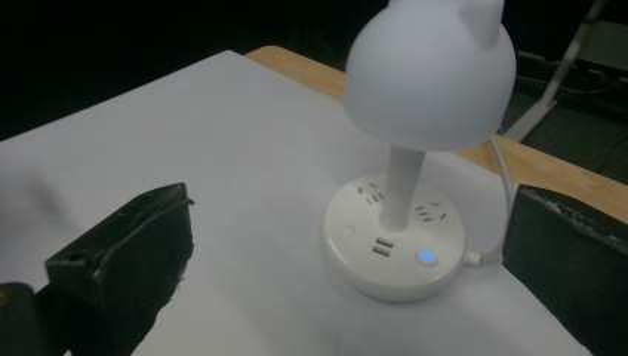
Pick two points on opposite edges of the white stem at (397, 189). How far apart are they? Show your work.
Physical span: about 1.9 cm
Edge pixels: (386, 187), (412, 192)
Span in pixels = sqrt((412 - 386)^2 + (192 - 187)^2) = 26 px
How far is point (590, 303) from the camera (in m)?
0.065
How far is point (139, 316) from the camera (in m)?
0.065
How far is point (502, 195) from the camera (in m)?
0.323
